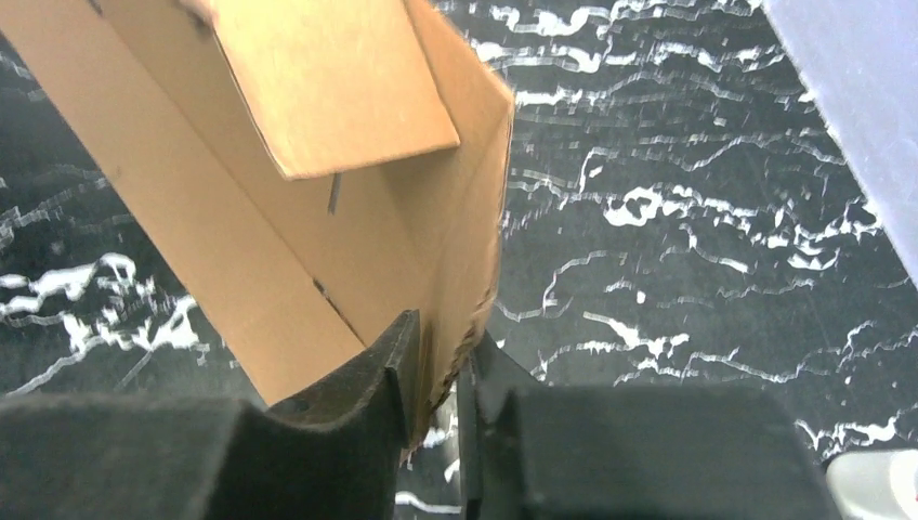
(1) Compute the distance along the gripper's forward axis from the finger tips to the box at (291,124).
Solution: 0.8 cm
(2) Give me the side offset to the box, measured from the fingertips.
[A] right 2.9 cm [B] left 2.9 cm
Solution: B
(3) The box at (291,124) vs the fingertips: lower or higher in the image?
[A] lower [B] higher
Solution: B
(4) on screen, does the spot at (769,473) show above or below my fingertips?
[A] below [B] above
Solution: A
